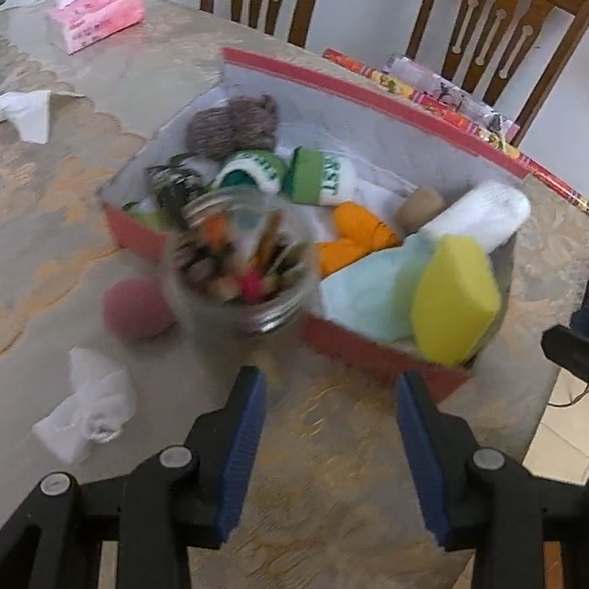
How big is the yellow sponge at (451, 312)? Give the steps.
True size ≈ 7.2 cm
Endpoints: (429, 360), (481, 248)
Apparent size = √((481 - 429)² + (360 - 248)²) = 123 px
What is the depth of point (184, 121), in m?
0.314
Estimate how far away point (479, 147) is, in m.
0.279
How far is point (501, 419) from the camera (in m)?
0.261
